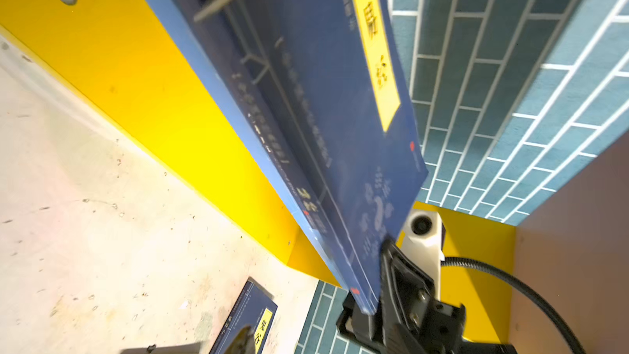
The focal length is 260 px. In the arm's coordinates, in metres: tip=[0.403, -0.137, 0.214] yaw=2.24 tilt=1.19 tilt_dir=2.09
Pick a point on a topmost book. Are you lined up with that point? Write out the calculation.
Topmost book: pixel (293, 31)
Spot straight below the gripper: (16, 196)
Offset right in the picture ≈ 0.054 m
Offset up in the picture ≈ 0.082 m
Picture right, in the arm's axes = (cos(yaw), sin(yaw)) = (cos(2.24), sin(2.24)) = (-0.620, 0.784)
Picture up, in the arm's axes = (-sin(yaw), cos(yaw)) = (-0.784, -0.620)
Move = offset right * picture right + offset up * picture up = 0.054 * (-0.620, 0.784) + 0.082 * (-0.784, -0.620) = (-0.098, -0.009) m
Target = tip + move = (0.403, -0.137) + (-0.098, -0.009) = (0.305, -0.146) m
Distance to move = sqrt((-0.098)^2 + (-0.009)^2) = 0.098 m
Lined up (within 0.02 m)? 0.098 >= 0.02, so no
